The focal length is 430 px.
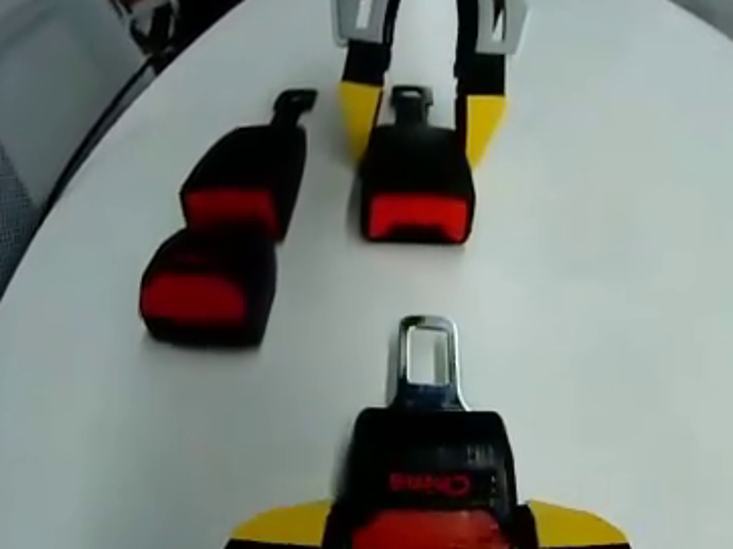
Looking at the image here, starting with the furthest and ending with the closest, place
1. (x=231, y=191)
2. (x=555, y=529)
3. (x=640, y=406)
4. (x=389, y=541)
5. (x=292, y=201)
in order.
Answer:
1. (x=292, y=201)
2. (x=231, y=191)
3. (x=640, y=406)
4. (x=389, y=541)
5. (x=555, y=529)

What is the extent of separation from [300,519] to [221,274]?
9.3cm

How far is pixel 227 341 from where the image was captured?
6.20 inches

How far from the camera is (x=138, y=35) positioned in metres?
1.57

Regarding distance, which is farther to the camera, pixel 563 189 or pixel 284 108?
pixel 284 108

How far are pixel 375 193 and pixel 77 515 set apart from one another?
0.19 m

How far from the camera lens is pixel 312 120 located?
27.6cm

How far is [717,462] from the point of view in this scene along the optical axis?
12.5 cm

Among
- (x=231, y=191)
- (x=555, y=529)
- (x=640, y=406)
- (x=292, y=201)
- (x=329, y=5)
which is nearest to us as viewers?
(x=555, y=529)

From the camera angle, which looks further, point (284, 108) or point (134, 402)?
point (284, 108)

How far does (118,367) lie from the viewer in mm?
162

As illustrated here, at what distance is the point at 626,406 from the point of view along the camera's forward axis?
5.82 inches

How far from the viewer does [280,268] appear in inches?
7.69

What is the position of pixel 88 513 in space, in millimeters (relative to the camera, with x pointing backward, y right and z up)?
(-122, -112, -89)

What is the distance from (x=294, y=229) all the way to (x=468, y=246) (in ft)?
0.28

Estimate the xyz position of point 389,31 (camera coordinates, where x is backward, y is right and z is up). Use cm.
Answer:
(-20.0, 0.9, 12.8)

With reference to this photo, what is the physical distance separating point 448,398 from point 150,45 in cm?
205.3

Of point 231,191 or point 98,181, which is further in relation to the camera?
point 98,181

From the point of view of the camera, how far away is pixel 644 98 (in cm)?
33.8

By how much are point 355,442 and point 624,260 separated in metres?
0.17

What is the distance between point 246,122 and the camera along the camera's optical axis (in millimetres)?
279

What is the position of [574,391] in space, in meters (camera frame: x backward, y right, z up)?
(-0.153, 0.083, -0.047)

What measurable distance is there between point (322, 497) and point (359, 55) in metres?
0.20
